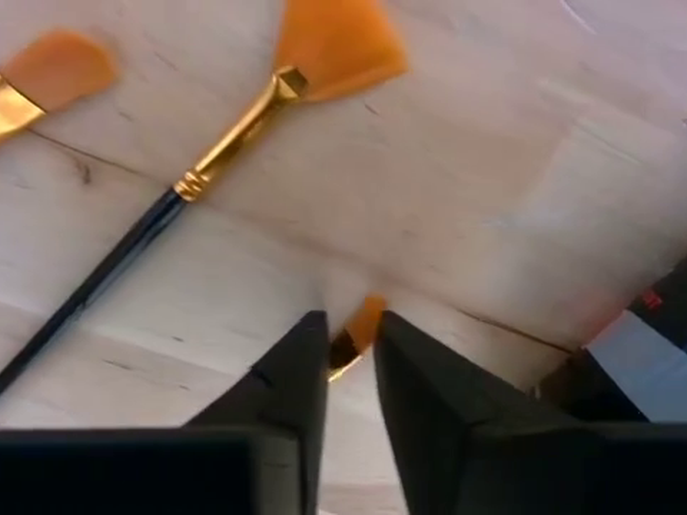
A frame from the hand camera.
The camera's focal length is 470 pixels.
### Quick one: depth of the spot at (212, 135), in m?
around 0.087 meters

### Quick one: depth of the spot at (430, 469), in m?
around 0.078 meters

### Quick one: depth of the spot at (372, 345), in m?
around 0.112 meters

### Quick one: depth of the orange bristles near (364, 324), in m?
around 0.109 meters

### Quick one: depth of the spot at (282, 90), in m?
around 0.081 meters

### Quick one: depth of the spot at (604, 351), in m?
around 0.098 meters

